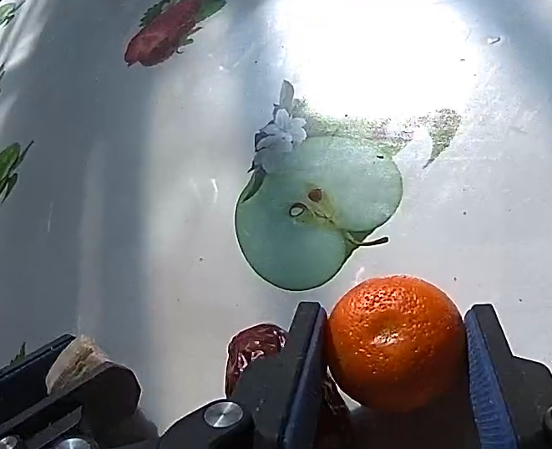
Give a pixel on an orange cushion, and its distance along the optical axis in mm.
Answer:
I don't see the orange cushion anywhere in the frame.
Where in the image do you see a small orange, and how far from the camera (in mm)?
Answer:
column 395, row 343, 105 millimetres
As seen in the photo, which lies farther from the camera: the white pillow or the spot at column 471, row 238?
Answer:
I can't answer that: there isn't a white pillow in the photo.
